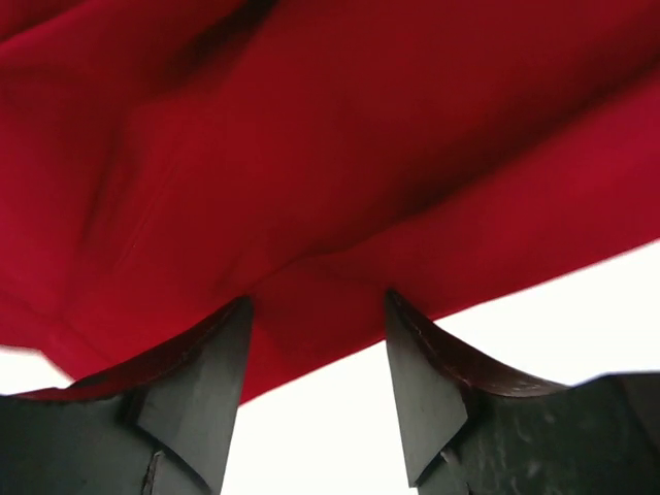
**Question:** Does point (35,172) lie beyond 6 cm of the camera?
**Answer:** yes

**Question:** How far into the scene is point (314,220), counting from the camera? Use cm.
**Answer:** 13.2 cm or so.

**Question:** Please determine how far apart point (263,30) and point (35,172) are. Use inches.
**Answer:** Just about 3.5 in.

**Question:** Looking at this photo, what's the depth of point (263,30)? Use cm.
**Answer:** 10.4 cm, roughly.

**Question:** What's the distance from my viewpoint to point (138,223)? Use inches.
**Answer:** That's 5.4 in.

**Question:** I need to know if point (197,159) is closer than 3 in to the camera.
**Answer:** no

